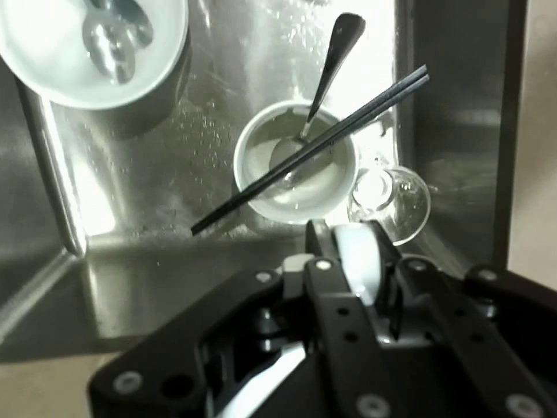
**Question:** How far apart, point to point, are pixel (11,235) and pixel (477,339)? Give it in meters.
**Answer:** The distance is about 0.412m.

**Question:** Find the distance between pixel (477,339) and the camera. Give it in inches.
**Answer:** Roughly 3.5in from the viewpoint.

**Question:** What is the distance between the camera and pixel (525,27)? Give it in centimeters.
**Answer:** Around 24.4cm.

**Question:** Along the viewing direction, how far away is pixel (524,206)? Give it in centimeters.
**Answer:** I'd say 27.6cm.

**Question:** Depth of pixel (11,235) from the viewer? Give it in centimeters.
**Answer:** 38.6cm or so.

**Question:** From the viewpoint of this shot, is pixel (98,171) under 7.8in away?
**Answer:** Nope.

